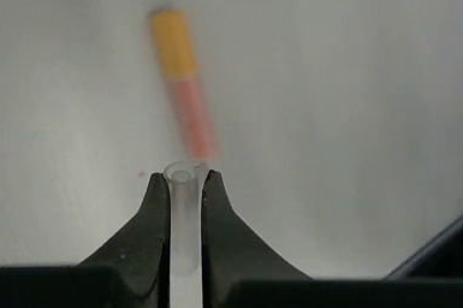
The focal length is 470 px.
The length of the orange-pink pen is what?
approximately 0.109 metres
What does the orange-pink pen measure across?
approximately 0.021 metres
Tell me the distance from the viewpoint to the orange-pink pen.
approximately 0.308 metres
